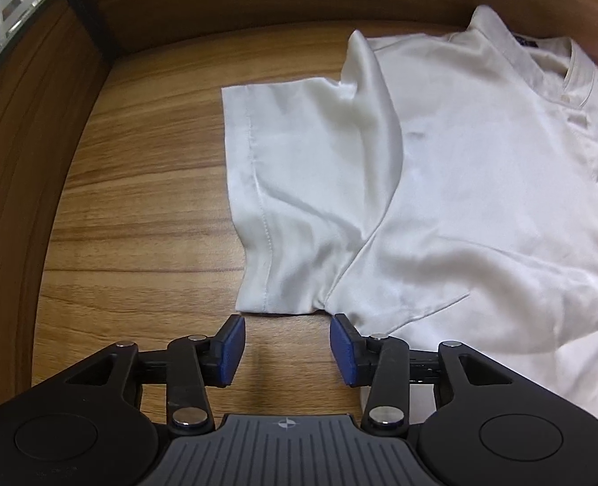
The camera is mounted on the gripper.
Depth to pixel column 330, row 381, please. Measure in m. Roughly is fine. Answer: about 0.16 m
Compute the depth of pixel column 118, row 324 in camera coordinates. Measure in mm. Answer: about 185 mm
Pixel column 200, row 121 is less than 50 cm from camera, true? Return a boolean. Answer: true
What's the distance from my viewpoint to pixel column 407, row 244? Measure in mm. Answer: about 171 mm
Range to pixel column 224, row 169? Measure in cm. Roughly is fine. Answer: about 21 cm
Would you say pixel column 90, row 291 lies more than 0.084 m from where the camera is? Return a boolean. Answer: true
